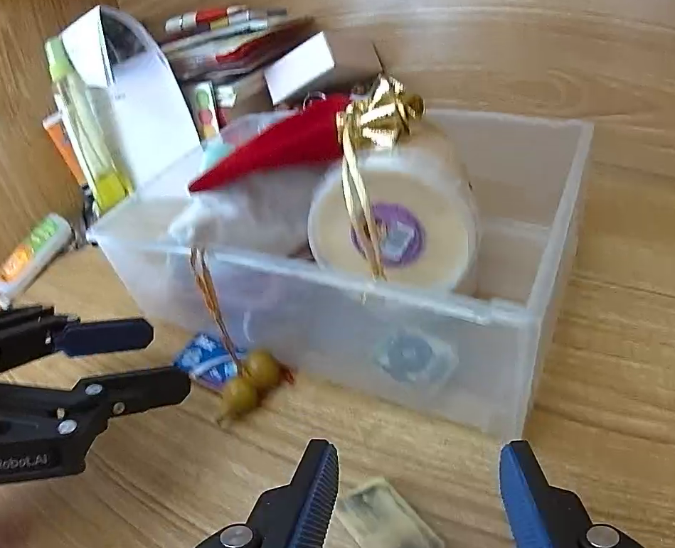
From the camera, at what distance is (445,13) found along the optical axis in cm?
31.2

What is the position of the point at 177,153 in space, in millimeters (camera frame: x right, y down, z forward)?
(-154, -117, 390)

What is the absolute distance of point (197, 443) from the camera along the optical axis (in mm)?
196

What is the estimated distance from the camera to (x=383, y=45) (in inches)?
14.09

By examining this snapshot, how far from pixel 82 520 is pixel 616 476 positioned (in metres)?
0.252

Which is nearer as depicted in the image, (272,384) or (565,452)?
(565,452)

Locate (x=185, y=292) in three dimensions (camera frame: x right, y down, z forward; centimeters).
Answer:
(-7.8, 0.7, 21.7)

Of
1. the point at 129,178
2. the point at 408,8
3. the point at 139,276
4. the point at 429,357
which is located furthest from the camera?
the point at 129,178

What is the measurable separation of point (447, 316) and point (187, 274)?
12.8cm

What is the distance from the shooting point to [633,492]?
124 mm

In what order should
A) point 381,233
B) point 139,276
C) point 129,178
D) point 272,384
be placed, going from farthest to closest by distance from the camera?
point 129,178, point 139,276, point 272,384, point 381,233

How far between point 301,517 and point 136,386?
0.408ft

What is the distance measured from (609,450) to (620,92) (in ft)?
0.911

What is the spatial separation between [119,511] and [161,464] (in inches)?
1.34

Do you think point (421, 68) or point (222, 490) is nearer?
point (222, 490)

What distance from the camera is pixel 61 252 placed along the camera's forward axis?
42.4 centimetres

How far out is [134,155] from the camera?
42.4cm

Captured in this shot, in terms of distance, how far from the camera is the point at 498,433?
0.505 ft

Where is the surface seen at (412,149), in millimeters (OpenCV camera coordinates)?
(26, -46, 155)

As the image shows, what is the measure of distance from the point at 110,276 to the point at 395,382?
28.8 cm

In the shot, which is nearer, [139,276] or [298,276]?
[298,276]

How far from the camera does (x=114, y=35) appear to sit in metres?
0.309

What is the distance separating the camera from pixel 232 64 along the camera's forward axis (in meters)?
0.325
